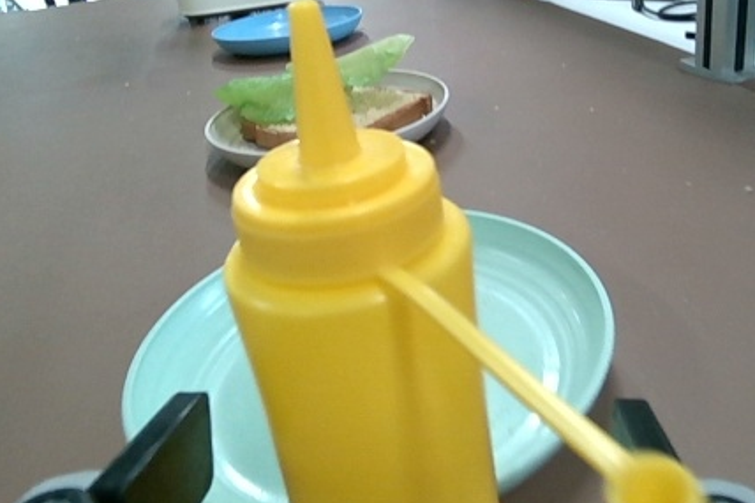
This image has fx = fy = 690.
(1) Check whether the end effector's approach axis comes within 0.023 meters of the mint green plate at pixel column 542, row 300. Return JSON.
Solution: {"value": false}
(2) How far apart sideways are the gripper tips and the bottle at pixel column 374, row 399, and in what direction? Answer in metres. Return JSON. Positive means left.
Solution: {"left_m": 0.005}
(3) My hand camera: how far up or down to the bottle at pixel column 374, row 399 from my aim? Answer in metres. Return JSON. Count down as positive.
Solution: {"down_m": -0.024}
